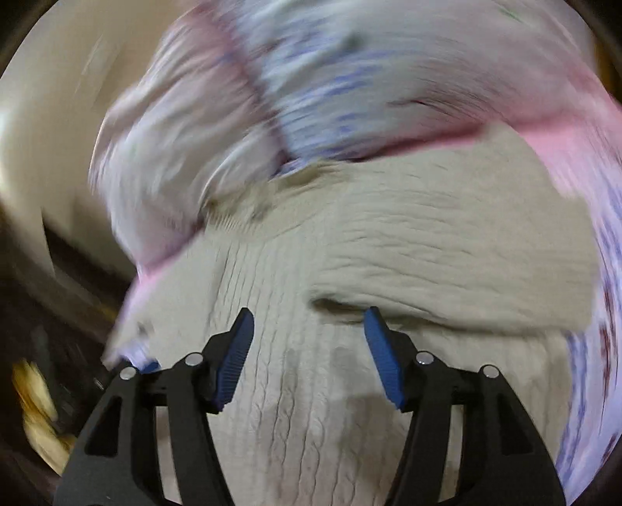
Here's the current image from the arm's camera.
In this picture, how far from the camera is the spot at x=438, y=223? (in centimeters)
Looks like 16.1 centimeters.
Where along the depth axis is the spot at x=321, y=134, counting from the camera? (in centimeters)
About 24.4 centimeters from the camera.
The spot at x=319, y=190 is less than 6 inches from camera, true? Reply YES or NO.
NO
